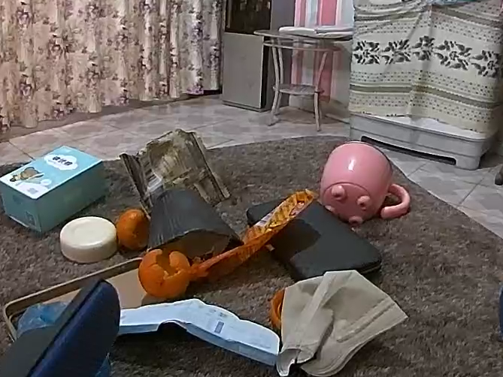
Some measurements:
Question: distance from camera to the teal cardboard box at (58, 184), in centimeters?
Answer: It's roughly 44.7 cm from the lens.

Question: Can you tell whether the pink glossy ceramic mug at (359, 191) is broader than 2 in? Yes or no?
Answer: yes

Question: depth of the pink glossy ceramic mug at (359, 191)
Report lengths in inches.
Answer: Its depth is about 19.7 in.

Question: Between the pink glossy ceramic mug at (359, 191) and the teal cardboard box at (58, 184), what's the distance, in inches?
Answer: Best guess: 12.8 in.

